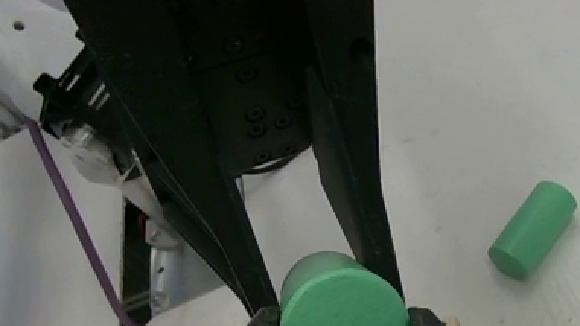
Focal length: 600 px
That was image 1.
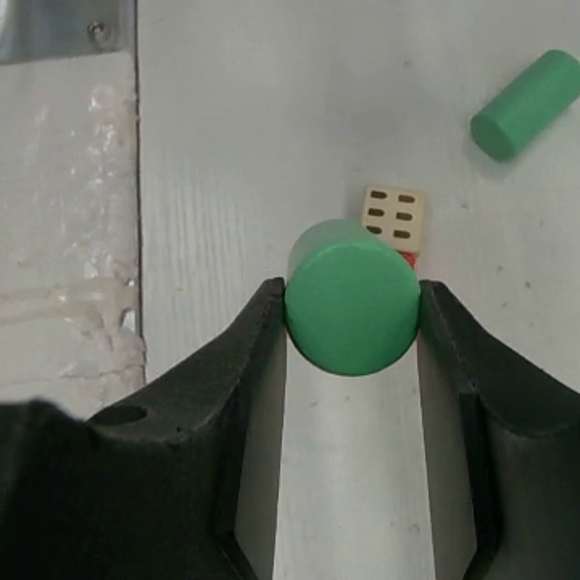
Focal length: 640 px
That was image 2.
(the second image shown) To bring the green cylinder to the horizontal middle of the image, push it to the left.
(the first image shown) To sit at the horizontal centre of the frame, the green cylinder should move left.
